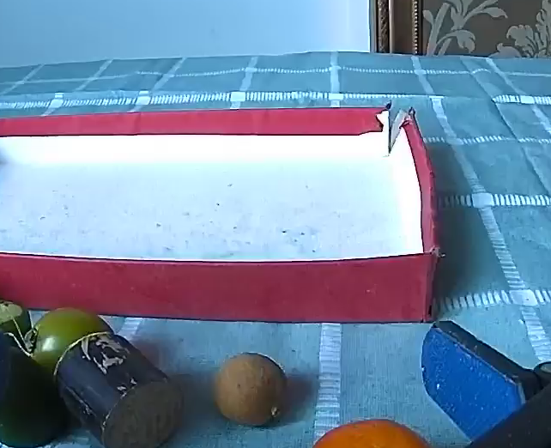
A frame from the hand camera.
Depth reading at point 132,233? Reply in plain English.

Depth: 35.5 centimeters.

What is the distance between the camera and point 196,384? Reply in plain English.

24.8 centimeters.

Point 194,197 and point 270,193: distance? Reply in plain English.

roughly 4.7 centimeters

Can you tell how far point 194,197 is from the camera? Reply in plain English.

I'd estimate 39.2 centimeters.

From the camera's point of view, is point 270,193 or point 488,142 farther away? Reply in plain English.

Point 488,142, by depth.

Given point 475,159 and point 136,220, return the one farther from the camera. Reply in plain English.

Point 475,159, I'd say.

